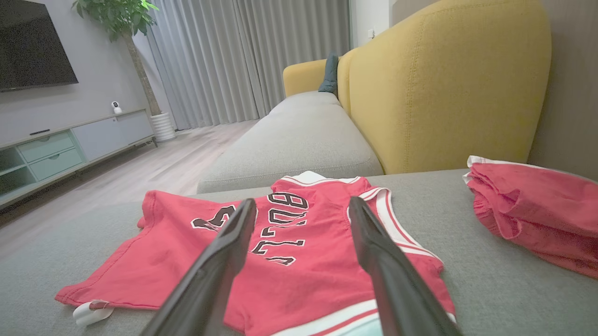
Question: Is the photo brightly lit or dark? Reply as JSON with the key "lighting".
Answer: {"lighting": "bright"}

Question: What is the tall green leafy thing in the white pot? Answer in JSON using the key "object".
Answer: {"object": "potted plant"}

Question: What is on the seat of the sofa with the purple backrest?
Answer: The backrest is yellow, not purple; clothes are on the seat.

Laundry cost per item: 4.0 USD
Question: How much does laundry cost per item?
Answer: 4.0 USD

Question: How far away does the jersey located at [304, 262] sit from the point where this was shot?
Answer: 9.9 in.

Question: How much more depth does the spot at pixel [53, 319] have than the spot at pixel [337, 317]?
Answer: 2.1 in.

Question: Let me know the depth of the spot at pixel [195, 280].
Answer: 2.7 in.

